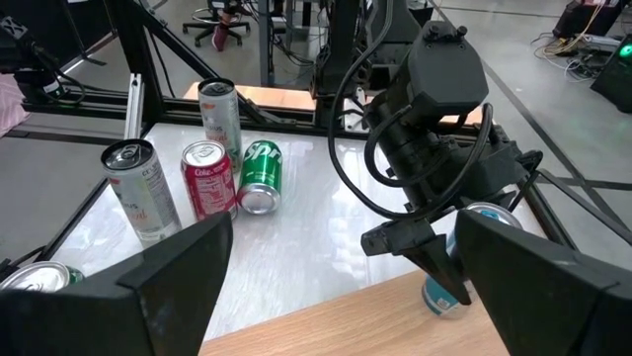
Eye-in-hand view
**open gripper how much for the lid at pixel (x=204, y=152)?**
Around 5.3 centimeters

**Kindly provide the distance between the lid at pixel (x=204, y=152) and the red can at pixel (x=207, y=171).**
Around 3.1 centimeters

